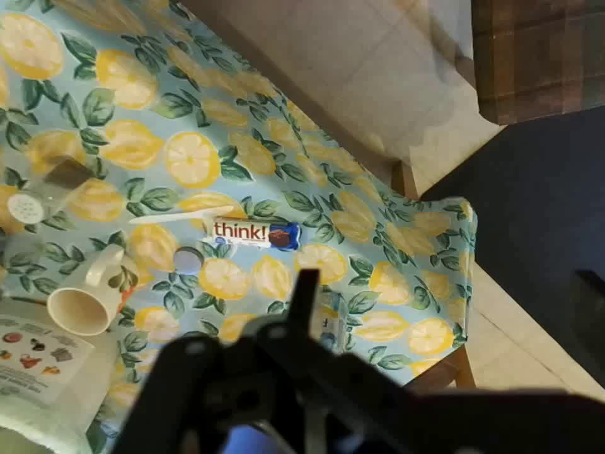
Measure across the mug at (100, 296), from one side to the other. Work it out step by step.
Real size ≈ 8.2 cm
Edges: (74, 270), (116, 313)
Size in the image = √((116 - 74)² + (313 - 270)²) = 60 px
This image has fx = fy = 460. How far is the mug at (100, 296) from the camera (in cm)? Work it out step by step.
Depth = focal length · real size / size in the image = 460 · 8.2 / 60 = 62.9 cm
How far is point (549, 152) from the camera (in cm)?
138.0
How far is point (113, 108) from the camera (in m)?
0.58
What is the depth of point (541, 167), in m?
1.40
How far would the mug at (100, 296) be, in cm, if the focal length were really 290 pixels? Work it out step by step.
Depth = focal length · real size / size in the image = 290 · 8.2 / 60 = 39.6 cm
